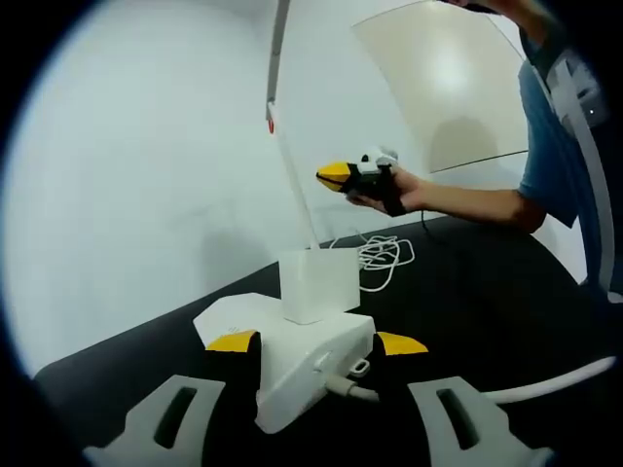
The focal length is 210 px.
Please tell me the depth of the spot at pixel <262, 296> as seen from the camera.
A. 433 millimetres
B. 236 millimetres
B.

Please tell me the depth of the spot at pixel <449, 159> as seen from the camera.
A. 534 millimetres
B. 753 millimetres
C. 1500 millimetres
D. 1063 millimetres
A.

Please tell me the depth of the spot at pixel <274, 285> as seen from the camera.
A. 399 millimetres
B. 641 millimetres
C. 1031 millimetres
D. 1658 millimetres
A.

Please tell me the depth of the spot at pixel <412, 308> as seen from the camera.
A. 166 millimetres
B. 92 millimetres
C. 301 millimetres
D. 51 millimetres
A.

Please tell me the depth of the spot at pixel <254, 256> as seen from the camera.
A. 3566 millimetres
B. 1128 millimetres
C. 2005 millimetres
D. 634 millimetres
D.

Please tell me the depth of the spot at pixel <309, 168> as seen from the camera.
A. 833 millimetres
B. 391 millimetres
A.

